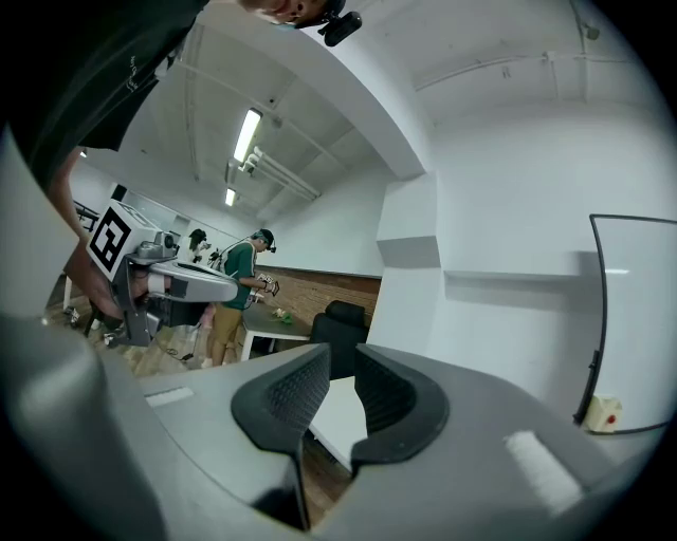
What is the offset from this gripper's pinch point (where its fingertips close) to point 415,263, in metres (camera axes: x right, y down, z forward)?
(0.494, -0.071, 0.863)

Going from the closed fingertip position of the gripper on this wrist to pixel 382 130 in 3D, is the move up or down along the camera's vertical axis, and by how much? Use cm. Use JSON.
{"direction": "up", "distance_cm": 86.8}

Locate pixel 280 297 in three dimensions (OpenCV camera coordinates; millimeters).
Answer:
(-1070, 566, 2776)

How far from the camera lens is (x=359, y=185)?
1896 mm

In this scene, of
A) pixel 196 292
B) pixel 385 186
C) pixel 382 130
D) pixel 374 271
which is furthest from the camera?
pixel 385 186

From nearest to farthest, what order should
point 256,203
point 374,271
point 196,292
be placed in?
point 196,292 < point 374,271 < point 256,203

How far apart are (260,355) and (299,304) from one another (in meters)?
1.017

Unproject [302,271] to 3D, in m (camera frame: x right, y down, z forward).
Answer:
(-0.593, 0.072, 2.471)

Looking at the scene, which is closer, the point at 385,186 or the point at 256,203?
the point at 385,186

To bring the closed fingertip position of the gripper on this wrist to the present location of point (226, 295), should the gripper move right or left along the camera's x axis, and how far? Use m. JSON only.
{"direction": "left", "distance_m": 0.121}

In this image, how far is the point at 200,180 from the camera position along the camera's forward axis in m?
3.691

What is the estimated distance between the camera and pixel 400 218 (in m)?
1.001

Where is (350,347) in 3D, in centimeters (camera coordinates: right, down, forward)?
(8.6, 63.0, 116.1)

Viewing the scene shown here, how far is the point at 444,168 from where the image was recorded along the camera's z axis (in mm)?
1051

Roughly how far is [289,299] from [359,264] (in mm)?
1555

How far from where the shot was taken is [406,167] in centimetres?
97.6

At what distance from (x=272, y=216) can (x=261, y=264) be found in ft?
5.865

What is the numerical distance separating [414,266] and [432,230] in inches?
10.68

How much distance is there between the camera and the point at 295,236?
282.4 centimetres

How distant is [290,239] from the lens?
116.66 inches

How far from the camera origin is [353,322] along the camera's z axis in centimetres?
126.1

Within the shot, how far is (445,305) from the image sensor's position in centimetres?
92.0

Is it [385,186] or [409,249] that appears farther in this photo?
[385,186]

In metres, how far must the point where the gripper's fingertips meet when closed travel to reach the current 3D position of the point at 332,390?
0.715

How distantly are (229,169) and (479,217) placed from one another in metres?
3.878

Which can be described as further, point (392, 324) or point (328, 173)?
point (328, 173)

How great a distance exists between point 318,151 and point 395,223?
78.69 inches
